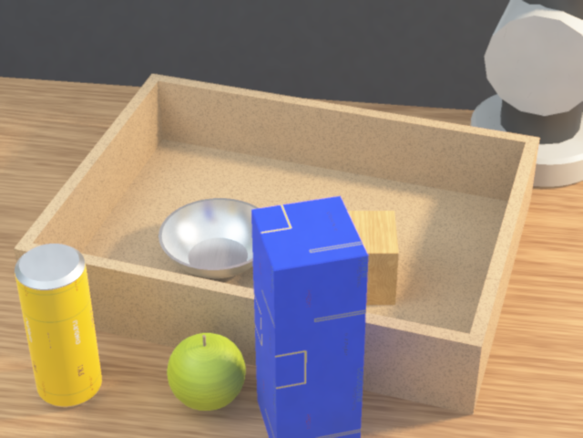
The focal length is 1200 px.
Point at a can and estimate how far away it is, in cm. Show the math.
Pixel: (59, 324)
Opposite edges: (25, 330), (93, 320)
Span in pixels = sqrt((93 - 25)**2 + (330 - 320)**2) = 69 px
True span ~ 5.2 cm
Distance = focal length * true span / span in pixels = 1200 * 5.2 / 69 = 90.4 cm
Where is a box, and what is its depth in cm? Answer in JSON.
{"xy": [309, 318], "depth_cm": 84.1}
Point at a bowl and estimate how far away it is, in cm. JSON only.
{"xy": [209, 237], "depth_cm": 113.7}
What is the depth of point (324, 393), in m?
0.891
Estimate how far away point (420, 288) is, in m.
1.084
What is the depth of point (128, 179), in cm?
120.6
